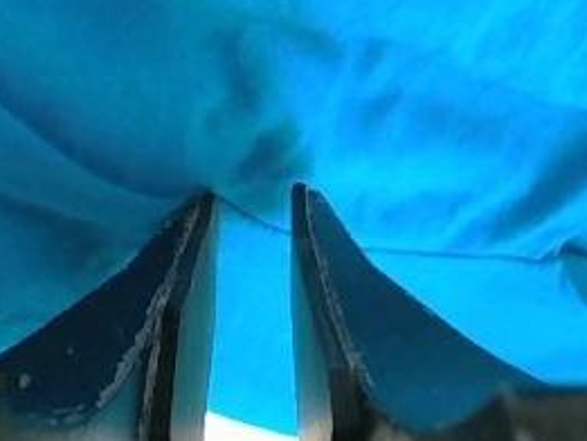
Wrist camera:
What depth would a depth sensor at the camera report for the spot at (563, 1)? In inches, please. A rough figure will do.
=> Around 6 inches.
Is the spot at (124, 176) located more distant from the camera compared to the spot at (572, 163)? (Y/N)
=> N
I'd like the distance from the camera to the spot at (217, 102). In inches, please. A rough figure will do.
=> 5 inches, roughly.
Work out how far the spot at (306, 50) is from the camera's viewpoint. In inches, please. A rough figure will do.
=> 5 inches, roughly.
